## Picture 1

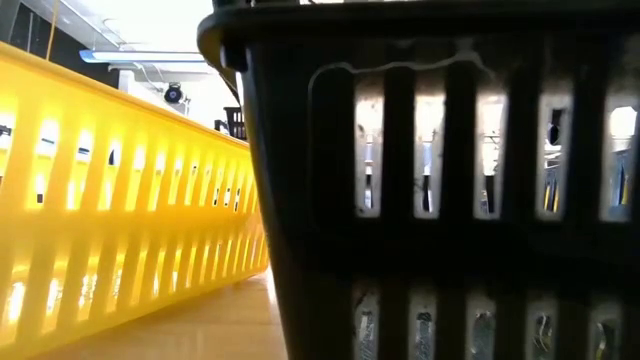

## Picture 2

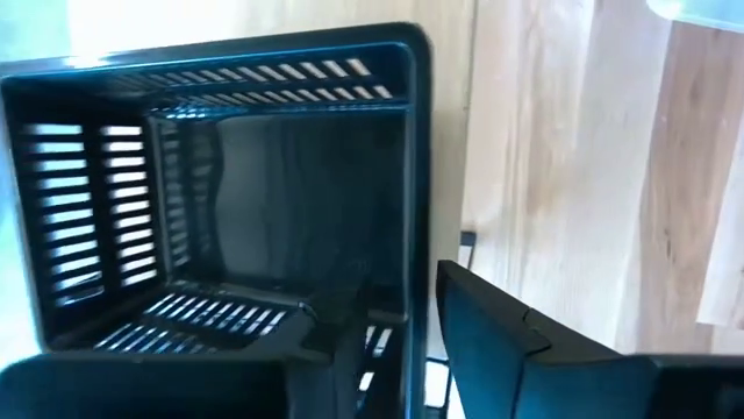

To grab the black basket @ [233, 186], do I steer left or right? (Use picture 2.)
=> left
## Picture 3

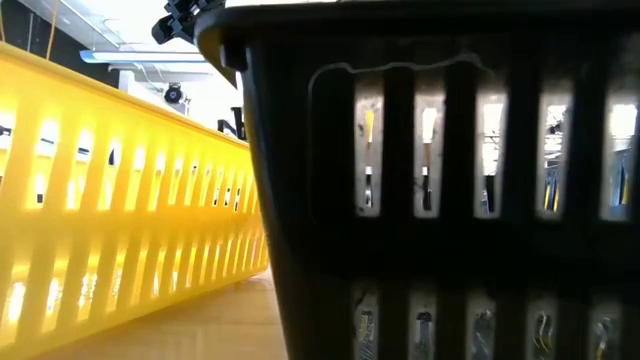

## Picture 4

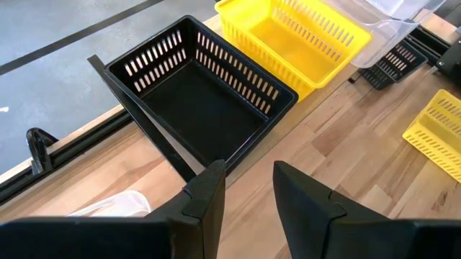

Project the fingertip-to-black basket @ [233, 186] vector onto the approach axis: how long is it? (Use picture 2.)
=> 7.4 centimetres
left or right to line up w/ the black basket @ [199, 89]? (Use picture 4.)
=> left
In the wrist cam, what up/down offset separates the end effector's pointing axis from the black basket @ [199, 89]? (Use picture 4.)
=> up by 0.6 centimetres
